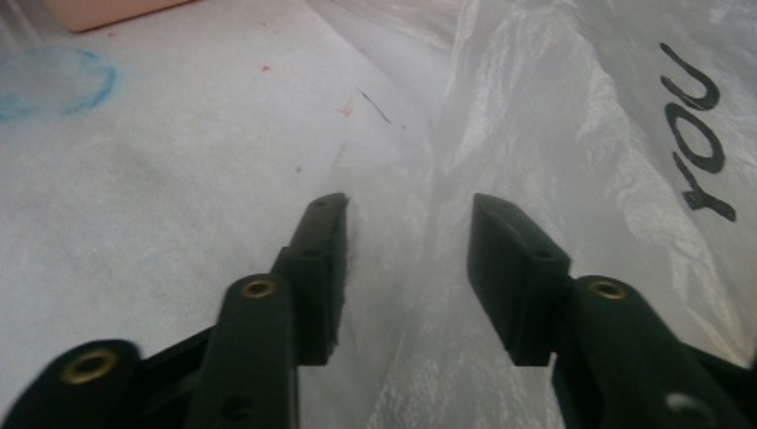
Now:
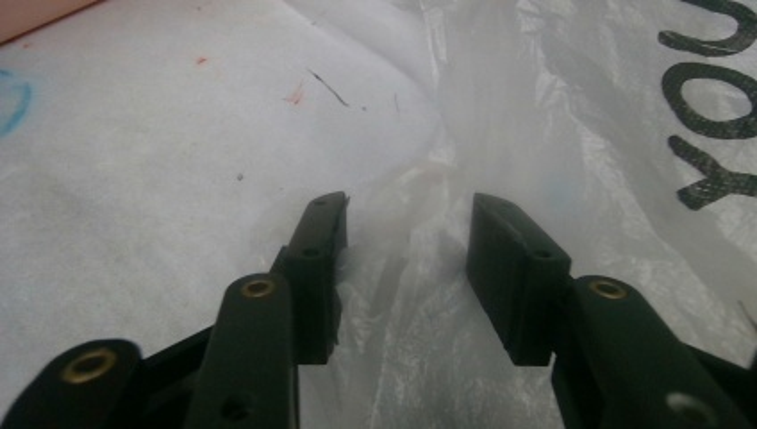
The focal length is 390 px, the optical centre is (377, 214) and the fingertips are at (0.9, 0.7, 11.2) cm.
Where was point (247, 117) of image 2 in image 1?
[305, 120]
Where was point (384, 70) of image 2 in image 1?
[421, 98]
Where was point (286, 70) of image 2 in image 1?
[339, 86]
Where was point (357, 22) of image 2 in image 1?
[400, 55]
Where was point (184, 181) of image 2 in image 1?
[251, 166]
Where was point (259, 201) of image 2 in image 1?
[315, 191]
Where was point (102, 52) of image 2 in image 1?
[179, 49]
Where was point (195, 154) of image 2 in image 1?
[260, 146]
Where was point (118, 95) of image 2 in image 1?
[193, 88]
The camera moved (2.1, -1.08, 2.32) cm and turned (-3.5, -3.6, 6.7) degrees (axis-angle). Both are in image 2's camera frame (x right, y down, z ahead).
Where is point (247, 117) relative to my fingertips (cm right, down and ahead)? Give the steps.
Match in image 1: (305, 120)
Lens distortion: small
Corrected for the turn = (305, 120) rotated by (3.5, 3.6, -6.7) degrees = (317, 103)
Shift in x = 317 - 247 = 70 px
Pixels from centre = 317 - 377 = -60 px
Depth = (focal length * move right - pixels from centre * move ahead) / shift = (390 * 2.1 - (-60) * 2.32) / 70 = (819 - (-139.2)) / 70 = 958.2 / 70 = 13.7 cm
Right of the camera = (x - centre x) * depth / focal length = (247 - 377) * 13.7 / 390 = -4.6 cm
Down from the camera = (y - centre y) * depth / focal length = (117 - 214) * 13.7 / 390 = -3.4 cm
Offset = (right, down, depth) - fingertips = (-4.6, -3.4, 13.7) - (0.9, 0.7, 11.2) = (-5.5, -4.1, 2.5) cm
Between the fingers? no
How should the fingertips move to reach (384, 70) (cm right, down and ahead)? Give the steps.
Match in image 1: (421, 98)
Lens distortion: small
Corrected for the turn = (421, 98) rotated by (3.5, 3.6, -6.7) degrees = (431, 65)
Shift in x = 431 - 384 = 47 px
Pixels from centre = 431 - 377 = 54 px
Depth = (focal length * move right - pixels from centre * move ahead) / shift = (390 * 2.1 - 54 * 2.32) / 47 = (819 - 125.28) / 47 = 693.72 / 47 = 14.8 cm
Right of the camera = (x - centre x) * depth / focal length = (384 - 377) * 14.8 / 390 = 0.3 cm
Down from the camera = (y - centre y) * depth / focal length = (70 - 214) * 14.8 / 390 = -5.5 cm
Offset = (right, down, depth) - fingertips = (0.3, -5.5, 14.8) - (0.9, 0.7, 11.2) = (-0.6, -6.2, 3.6) cm
Between the fingers? no
